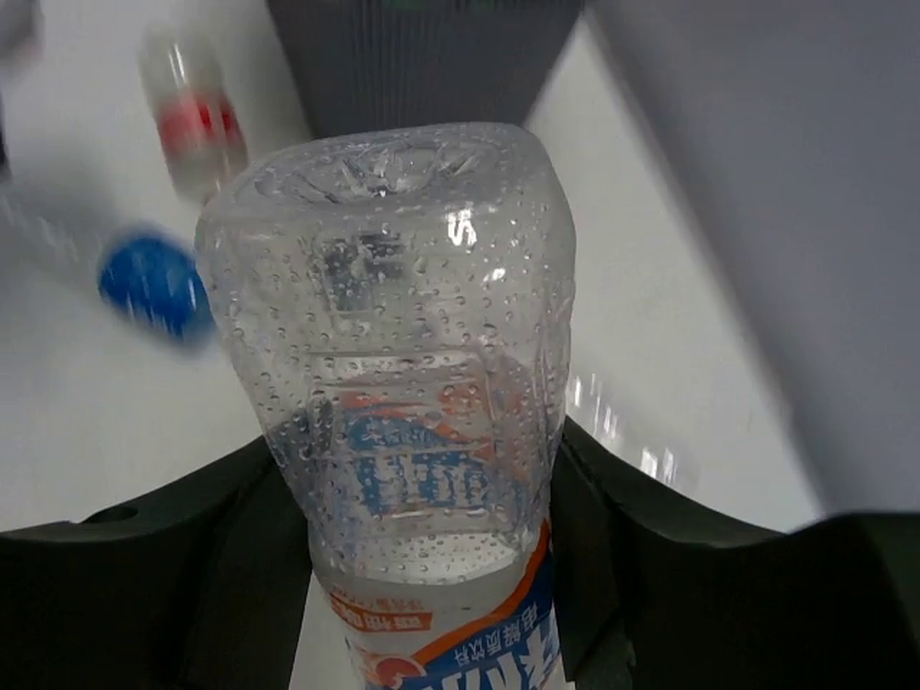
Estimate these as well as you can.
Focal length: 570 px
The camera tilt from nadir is 17 degrees.
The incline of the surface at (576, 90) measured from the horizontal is 0 degrees.
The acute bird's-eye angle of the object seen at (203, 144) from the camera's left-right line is 67 degrees.
